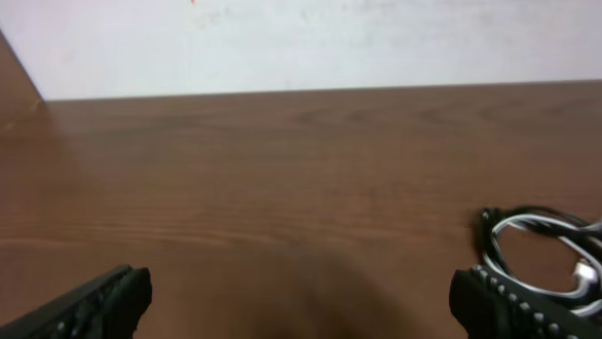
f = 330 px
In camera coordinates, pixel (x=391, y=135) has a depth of 0.491 m.
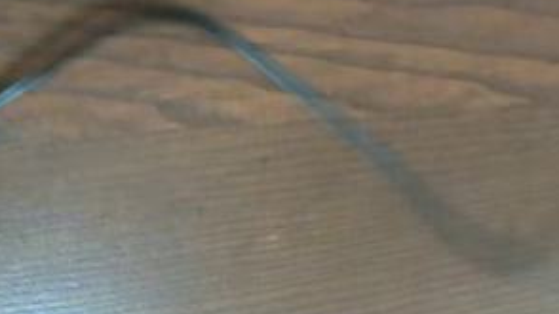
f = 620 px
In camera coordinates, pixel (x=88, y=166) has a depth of 0.248 m.
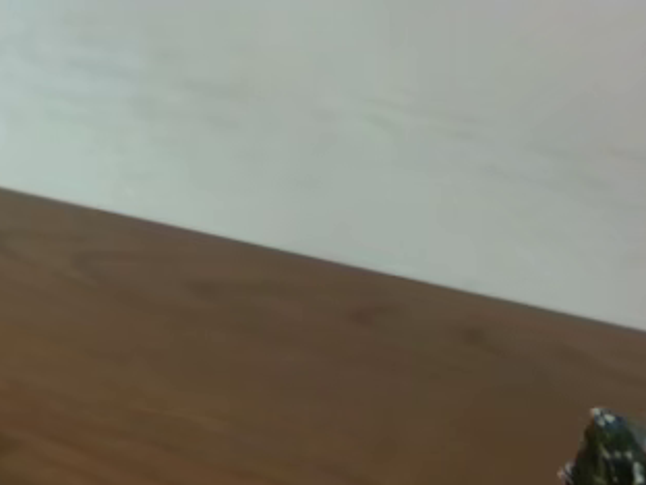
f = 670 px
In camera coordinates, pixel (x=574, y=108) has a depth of 0.584 m.
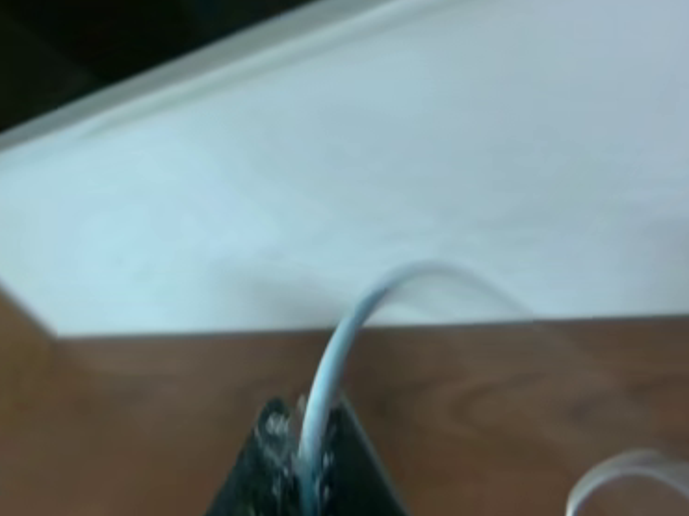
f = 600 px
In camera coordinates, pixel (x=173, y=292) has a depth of 0.848 m.
